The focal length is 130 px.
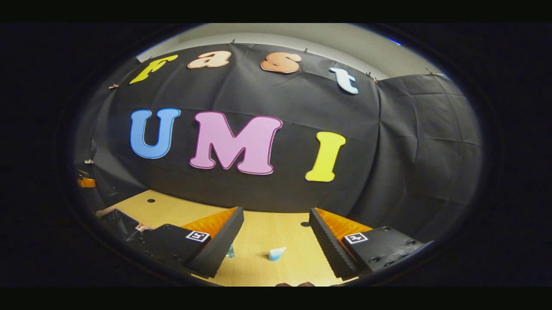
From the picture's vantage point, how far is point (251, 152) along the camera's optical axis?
1.759ft

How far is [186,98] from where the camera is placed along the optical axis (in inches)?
15.76

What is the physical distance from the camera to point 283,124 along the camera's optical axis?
52.6 centimetres

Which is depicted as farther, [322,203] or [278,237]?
[322,203]

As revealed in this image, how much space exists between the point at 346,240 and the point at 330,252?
0.018m

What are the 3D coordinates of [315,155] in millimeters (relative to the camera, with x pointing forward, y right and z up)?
(590, 180, 54)

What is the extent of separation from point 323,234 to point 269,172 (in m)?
0.494

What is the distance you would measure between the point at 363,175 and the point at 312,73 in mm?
753

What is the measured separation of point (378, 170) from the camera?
64.3 cm

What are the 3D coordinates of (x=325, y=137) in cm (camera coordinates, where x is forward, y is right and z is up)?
(57.2, 23.0, 14.9)

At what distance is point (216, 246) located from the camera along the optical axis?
6.4 cm

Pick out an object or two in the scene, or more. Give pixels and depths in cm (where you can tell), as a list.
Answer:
- small tube [276, 253]: 30.1 cm
- wooden table [267, 234]: 50.0 cm
- little bottle [230, 251]

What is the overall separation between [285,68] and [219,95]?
0.356 meters

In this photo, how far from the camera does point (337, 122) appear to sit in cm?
56.3

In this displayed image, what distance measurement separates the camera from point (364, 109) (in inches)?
22.37

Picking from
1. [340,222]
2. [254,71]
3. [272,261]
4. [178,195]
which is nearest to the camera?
[340,222]

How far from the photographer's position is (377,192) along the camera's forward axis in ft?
2.104

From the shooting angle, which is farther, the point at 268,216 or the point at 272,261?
the point at 268,216
